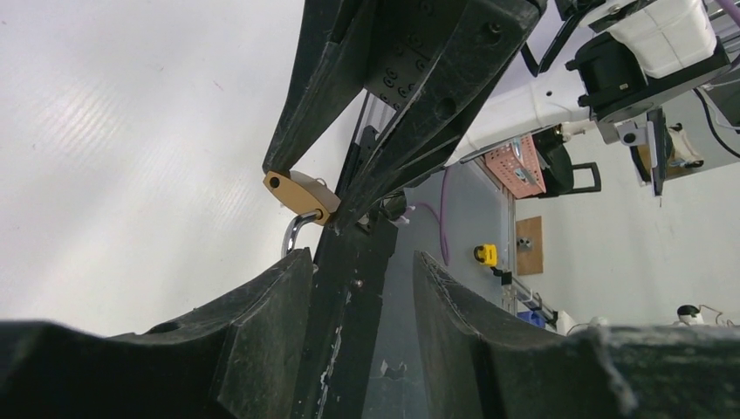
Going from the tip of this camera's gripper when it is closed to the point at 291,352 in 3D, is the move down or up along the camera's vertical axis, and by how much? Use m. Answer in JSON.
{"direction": "down", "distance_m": 0.026}

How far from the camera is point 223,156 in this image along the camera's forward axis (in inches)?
17.88

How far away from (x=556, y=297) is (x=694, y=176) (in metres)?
1.062

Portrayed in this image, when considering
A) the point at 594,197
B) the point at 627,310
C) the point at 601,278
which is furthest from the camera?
the point at 594,197

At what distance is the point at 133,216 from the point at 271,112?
23.7 cm

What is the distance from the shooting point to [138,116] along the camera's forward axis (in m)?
0.394

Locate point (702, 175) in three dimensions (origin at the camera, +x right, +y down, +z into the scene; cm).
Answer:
(190.7, -22.5, 217.7)

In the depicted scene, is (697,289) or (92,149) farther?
(697,289)

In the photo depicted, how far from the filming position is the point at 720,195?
2062mm

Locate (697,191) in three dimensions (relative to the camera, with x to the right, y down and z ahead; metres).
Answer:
(1.854, -0.127, 2.151)

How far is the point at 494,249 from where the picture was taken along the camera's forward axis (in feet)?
2.774

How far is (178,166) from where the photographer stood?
41.1 centimetres

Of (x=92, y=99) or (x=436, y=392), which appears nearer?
(x=436, y=392)

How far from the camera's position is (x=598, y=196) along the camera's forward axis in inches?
100.21

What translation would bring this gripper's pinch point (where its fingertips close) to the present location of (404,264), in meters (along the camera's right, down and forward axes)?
(0.055, 0.071, 0.498)

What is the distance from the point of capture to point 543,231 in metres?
2.691

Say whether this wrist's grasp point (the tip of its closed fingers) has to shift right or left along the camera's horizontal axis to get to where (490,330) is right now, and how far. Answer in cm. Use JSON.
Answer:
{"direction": "right", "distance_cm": 2.7}

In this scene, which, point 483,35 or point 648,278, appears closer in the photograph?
point 483,35

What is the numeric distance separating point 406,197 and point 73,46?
0.497 metres

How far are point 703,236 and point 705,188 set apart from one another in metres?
0.307

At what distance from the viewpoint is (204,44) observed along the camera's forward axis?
477 mm

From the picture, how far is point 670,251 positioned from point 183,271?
2.507 metres

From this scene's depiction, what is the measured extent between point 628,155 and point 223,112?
2.847 m

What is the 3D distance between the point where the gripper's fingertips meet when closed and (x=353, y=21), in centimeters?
9.9

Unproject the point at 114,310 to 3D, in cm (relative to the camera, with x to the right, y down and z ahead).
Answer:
(-23.2, 8.6, 33.3)

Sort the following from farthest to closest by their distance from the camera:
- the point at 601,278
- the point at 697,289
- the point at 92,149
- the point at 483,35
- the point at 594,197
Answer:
the point at 594,197
the point at 601,278
the point at 697,289
the point at 92,149
the point at 483,35

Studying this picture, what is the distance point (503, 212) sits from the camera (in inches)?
40.13
